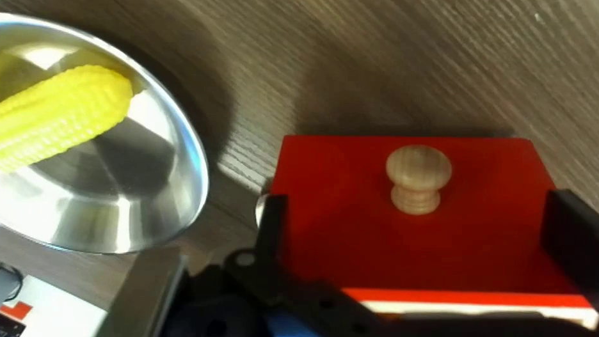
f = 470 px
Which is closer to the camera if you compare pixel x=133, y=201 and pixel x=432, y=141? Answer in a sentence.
Looking at pixel x=133, y=201 and pixel x=432, y=141, what sits nearer the lens is pixel x=432, y=141.
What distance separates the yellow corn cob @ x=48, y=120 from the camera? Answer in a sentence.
The estimated depth of the yellow corn cob @ x=48, y=120 from the camera is 8.5 inches.
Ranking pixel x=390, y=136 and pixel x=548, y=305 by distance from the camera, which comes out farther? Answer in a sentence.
In terms of distance to the camera, between pixel x=390, y=136 and pixel x=548, y=305 the larger belongs to pixel x=390, y=136.
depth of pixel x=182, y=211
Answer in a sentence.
Looking through the camera, pixel x=182, y=211 is about 10.1 inches away.
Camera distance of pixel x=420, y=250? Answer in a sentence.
The distance between the lens and pixel x=420, y=250 is 6.1 inches.
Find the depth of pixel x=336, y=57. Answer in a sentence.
Pixel x=336, y=57 has a depth from the camera of 8.2 inches.
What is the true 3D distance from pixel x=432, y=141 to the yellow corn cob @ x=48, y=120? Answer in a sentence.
The direct distance between pixel x=432, y=141 and the yellow corn cob @ x=48, y=120 works out to 6.7 inches.
